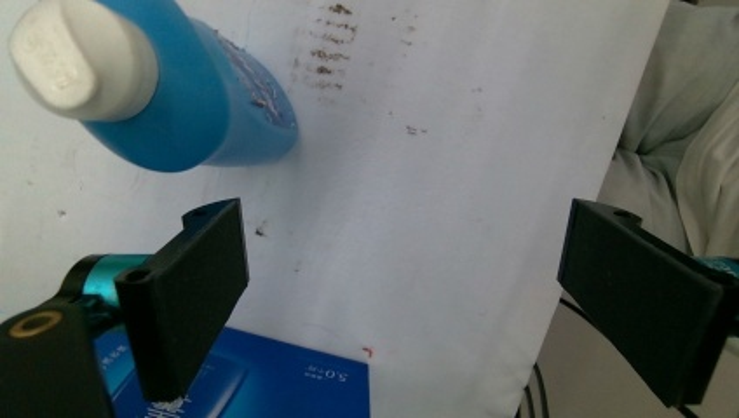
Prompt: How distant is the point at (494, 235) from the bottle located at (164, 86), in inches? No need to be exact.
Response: Best guess: 10 inches.

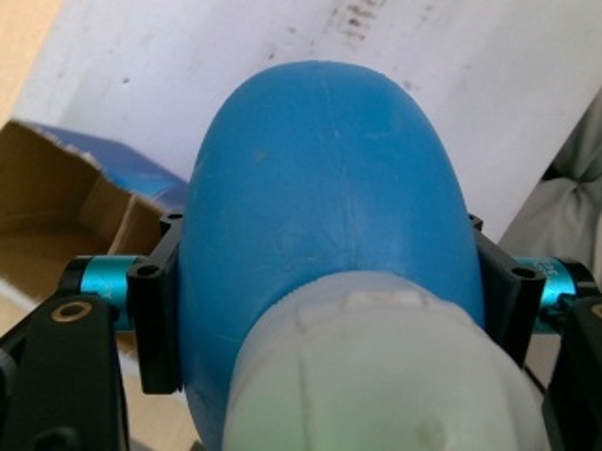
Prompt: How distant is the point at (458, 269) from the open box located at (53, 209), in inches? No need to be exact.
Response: Best guess: 15 inches.

